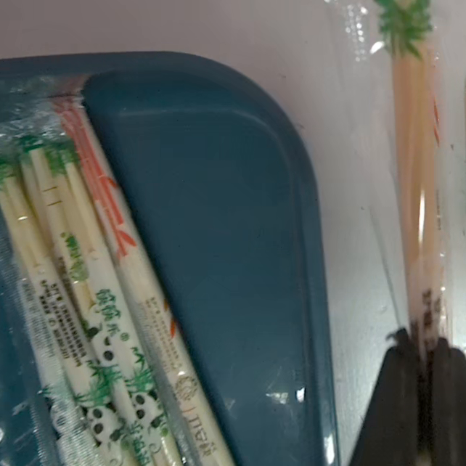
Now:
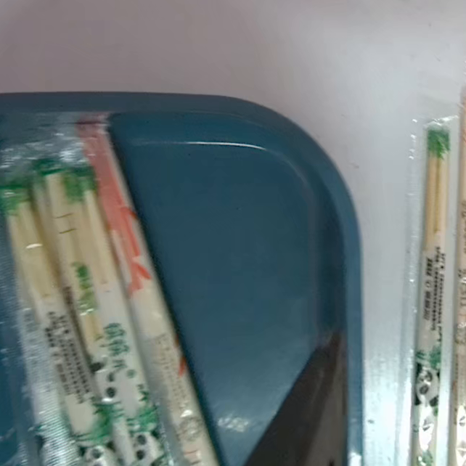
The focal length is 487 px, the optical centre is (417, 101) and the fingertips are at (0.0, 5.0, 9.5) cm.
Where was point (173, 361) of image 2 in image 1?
[164, 324]
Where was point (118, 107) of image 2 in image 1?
[84, 71]
